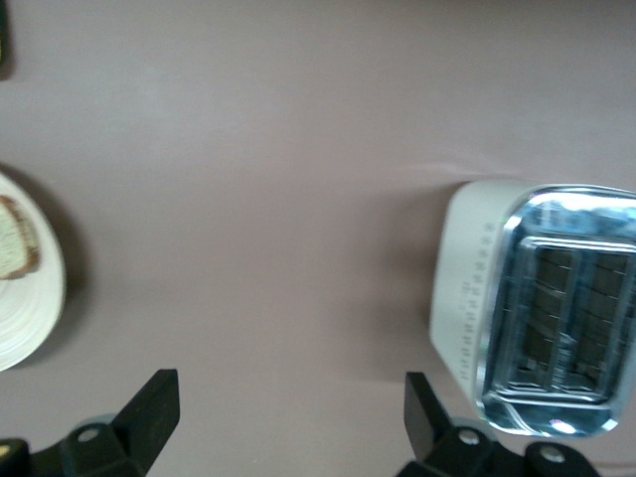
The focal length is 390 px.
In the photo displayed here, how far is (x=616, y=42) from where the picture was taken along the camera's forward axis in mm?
473

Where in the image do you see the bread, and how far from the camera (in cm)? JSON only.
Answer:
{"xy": [15, 244], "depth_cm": 48.1}

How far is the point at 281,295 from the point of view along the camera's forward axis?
0.532 m

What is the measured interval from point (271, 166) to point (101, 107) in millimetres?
228

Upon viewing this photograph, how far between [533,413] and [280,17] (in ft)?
1.703

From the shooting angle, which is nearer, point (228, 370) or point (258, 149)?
point (258, 149)

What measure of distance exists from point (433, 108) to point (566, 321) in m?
0.290

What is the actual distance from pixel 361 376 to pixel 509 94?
0.428 metres

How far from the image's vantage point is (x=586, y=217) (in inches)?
13.19

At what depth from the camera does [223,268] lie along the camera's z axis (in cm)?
52.5

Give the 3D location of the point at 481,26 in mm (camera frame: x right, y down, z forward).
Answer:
(198, -264, 469)

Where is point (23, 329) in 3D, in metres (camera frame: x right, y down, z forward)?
(-0.405, 0.122, 0.519)

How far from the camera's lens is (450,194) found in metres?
0.508

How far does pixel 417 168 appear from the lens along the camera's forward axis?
0.501 m

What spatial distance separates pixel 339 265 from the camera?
525 mm

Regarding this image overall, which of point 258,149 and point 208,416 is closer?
point 258,149

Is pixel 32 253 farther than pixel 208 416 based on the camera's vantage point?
No

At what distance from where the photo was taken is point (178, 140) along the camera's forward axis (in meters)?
0.493

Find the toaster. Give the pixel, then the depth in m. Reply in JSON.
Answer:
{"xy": [543, 308], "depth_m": 0.372}
